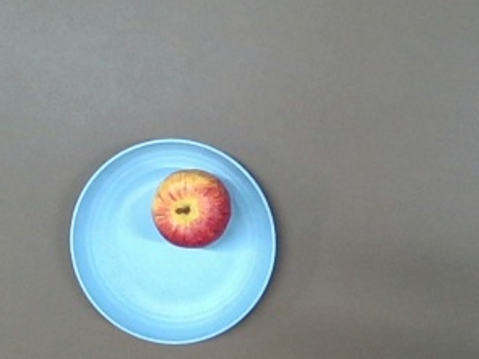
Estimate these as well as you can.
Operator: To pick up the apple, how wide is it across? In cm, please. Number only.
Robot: 7
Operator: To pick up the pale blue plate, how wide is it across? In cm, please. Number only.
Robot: 20
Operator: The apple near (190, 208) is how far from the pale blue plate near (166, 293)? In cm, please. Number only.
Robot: 11
